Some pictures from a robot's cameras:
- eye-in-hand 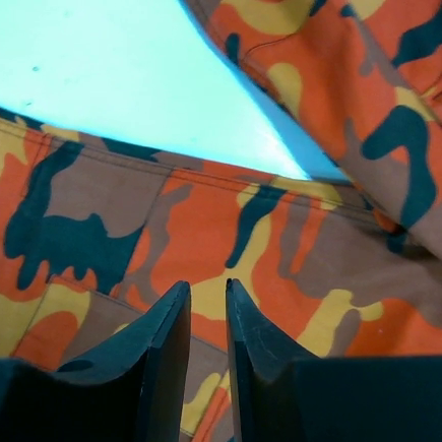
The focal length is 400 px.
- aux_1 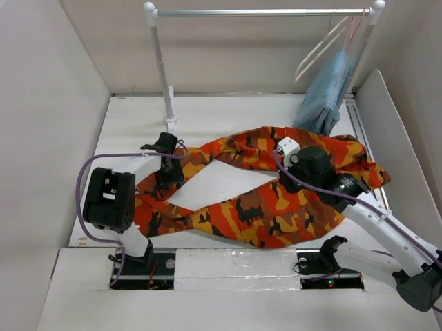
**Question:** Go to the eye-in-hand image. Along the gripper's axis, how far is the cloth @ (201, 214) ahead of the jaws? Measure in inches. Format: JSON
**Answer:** {"result_in": 4.8}

